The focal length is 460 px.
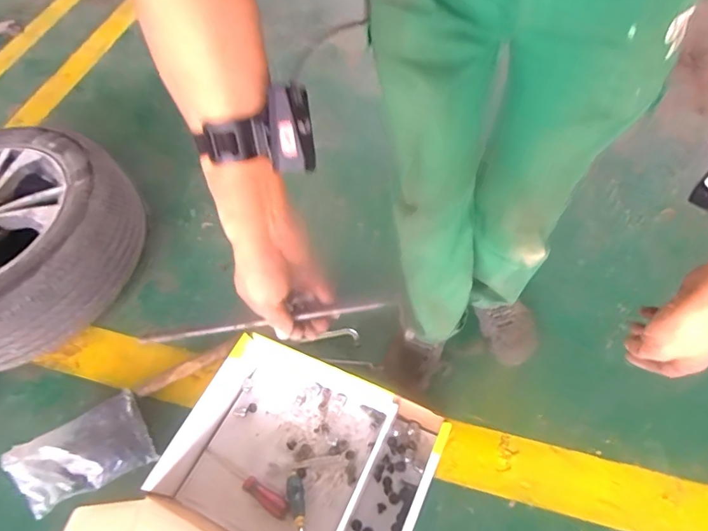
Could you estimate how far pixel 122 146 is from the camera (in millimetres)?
1435

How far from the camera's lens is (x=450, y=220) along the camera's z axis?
2.306ft

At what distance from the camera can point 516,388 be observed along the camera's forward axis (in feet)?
3.040

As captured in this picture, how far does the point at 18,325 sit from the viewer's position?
959 mm

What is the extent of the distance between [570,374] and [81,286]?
1066 mm

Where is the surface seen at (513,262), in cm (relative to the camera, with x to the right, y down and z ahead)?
(28.5, -0.4, 80.2)

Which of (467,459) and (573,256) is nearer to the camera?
(467,459)

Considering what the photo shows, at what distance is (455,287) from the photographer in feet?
2.673

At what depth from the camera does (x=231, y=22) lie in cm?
36.1

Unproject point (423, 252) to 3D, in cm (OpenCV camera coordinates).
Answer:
(10.9, -2.0, 70.7)

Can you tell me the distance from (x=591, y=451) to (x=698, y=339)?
1.795ft

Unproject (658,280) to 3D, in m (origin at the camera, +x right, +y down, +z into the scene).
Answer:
(0.700, 0.035, 1.021)

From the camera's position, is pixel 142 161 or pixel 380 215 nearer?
pixel 380 215

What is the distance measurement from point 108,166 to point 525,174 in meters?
0.999

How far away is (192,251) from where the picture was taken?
1212mm

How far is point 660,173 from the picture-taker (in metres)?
1.170

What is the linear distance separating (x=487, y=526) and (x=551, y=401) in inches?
10.74

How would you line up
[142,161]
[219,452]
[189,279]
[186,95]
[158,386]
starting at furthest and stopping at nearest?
1. [142,161]
2. [189,279]
3. [158,386]
4. [219,452]
5. [186,95]

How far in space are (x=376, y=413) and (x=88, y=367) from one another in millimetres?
687

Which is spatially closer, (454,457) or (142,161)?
(454,457)

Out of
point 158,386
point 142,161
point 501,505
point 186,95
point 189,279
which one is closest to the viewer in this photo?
point 186,95

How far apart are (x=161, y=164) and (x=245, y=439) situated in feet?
2.813

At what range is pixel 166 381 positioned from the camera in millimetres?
995
